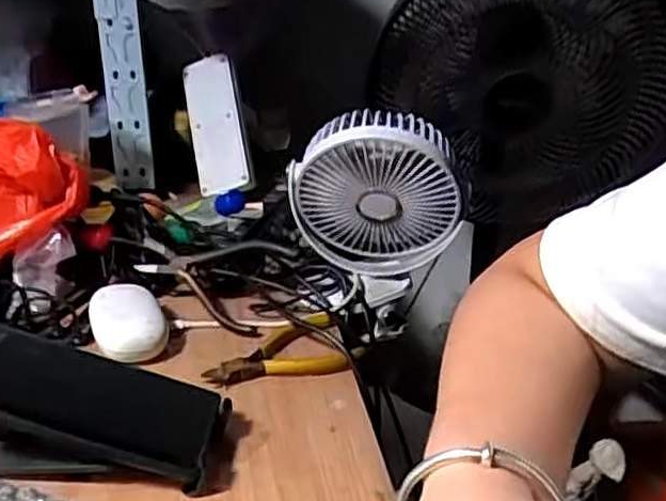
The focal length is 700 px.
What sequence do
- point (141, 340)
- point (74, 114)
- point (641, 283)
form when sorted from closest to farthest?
point (641, 283) → point (141, 340) → point (74, 114)

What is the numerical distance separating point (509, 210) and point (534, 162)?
83 millimetres

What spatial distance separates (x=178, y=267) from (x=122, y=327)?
3.79 inches

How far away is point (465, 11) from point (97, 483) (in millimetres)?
694

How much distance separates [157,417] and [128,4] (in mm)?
550

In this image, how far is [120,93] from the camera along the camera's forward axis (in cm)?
88.1

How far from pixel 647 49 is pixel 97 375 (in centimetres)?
77.7

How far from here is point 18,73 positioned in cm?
103.4

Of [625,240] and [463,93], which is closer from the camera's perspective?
[625,240]

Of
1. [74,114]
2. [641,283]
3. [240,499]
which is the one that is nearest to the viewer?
[641,283]

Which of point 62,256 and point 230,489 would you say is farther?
point 62,256

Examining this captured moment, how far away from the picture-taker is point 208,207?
740 mm

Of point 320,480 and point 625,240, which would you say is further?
point 320,480

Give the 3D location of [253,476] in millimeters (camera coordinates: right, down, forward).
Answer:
(-47, 134, 419)

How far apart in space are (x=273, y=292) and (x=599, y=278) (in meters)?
0.360

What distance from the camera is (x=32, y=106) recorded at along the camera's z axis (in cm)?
78.8

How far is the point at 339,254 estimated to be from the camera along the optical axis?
2.274 ft

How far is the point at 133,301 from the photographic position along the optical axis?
559 millimetres

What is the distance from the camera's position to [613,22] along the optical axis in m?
0.858

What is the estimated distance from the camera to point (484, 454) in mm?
212

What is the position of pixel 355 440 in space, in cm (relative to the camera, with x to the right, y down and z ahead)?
(1.5, 12.2, 45.1)

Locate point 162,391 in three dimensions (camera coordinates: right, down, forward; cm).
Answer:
(-11.0, 9.1, 45.4)

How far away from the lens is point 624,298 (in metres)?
0.299
